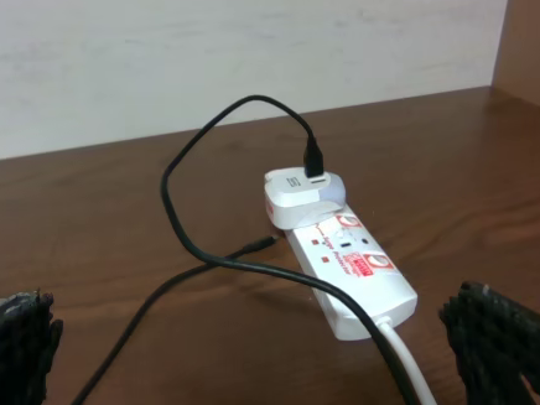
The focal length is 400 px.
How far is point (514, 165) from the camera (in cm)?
44.5
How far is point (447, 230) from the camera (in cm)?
36.2
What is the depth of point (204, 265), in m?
0.352
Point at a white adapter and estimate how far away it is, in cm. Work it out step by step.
Position in the image: (306, 200)
Edges: (267, 201), (344, 192)
Span in the image = sqrt((344 - 267)**2 + (201 - 192)**2) = 78 px
True span ~ 6.6 cm
Depth = focal length * true span / span in the image = 400 * 6.6 / 78 = 33.8 cm
